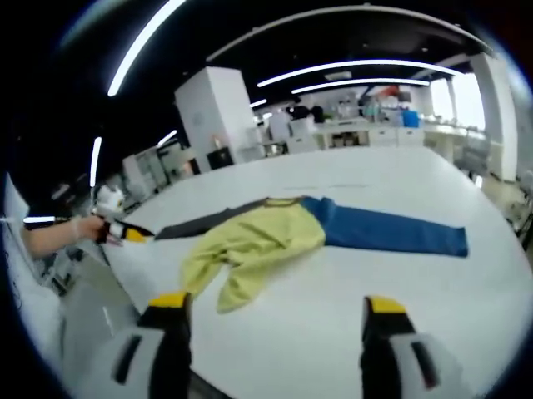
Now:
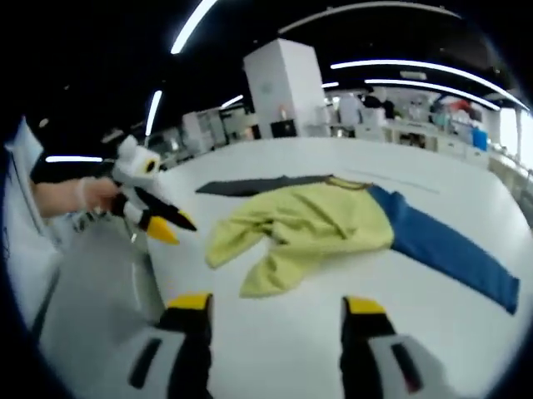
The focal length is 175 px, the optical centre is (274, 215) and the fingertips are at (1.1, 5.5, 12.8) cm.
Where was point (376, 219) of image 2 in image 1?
[308, 225]
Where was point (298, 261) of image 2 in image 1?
[254, 275]
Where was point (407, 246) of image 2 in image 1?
[339, 239]
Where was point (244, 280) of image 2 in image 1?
[217, 300]
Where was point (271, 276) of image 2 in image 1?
[237, 292]
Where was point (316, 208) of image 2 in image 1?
[258, 230]
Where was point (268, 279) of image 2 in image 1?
[235, 295]
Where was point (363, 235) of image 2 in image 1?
[299, 241]
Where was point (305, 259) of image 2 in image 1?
[258, 273]
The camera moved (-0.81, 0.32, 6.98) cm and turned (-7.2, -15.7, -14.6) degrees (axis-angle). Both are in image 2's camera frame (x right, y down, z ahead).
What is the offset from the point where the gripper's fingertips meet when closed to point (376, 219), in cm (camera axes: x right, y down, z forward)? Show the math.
Match in image 1: (308, 225)
Lens distortion: too large to triangulate
Depth ≈ 27.4 cm
Right of the camera ≈ 18.2 cm
Down from the camera ≈ 0.6 cm
Offset = (right, down, depth) - fingertips = (18.2, 0.6, 27.4) - (1.1, 5.5, 12.8) = (17.1, -4.9, 14.6) cm
Is that point where the fingertips would close? no
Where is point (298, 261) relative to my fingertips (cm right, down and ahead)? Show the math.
Match in image 1: (254, 275)
Lens distortion: too large to triangulate
Depth ≈ 22.4 cm
Right of the camera ≈ 3.2 cm
Down from the camera ≈ 6.1 cm
Offset = (right, down, depth) - fingertips = (3.2, 6.1, 22.4) - (1.1, 5.5, 12.8) = (2.1, 0.6, 9.6) cm
Is that point where the fingertips would close? no
